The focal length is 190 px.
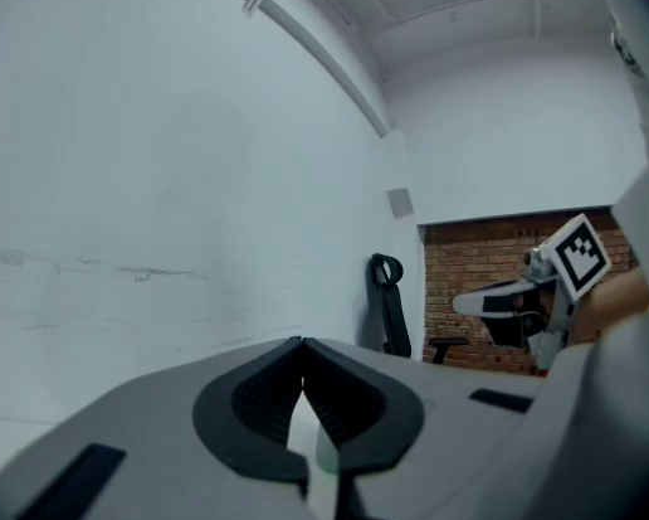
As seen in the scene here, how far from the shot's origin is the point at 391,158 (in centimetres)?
134.4

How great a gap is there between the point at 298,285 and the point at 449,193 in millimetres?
1340

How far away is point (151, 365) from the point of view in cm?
24.3

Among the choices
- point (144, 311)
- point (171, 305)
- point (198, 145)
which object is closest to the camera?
point (144, 311)

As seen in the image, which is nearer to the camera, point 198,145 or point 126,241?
point 126,241

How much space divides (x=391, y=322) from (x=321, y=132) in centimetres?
82.9

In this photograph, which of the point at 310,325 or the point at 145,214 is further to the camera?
the point at 310,325

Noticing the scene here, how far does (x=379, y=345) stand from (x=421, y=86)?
2221 millimetres

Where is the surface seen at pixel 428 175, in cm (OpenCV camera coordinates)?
(82.2, -63.8, 132.4)

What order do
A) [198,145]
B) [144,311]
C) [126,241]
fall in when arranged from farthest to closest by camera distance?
[198,145] → [144,311] → [126,241]

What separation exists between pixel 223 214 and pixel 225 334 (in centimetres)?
26.6

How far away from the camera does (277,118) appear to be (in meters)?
0.495

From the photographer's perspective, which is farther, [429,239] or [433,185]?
[429,239]

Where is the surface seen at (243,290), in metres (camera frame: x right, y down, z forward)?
(-0.186, 0.072, 0.413)

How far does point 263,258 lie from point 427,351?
1635mm

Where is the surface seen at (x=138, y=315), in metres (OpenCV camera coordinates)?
(-0.316, 0.105, 0.235)

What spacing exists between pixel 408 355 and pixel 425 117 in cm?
181.8

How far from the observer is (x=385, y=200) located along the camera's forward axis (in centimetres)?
129.6

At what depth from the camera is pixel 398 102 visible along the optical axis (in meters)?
1.440

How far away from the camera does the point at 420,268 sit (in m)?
1.480

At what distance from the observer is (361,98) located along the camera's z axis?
3.274 feet

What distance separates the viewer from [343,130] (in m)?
0.856

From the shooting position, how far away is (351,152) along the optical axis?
90.5 cm
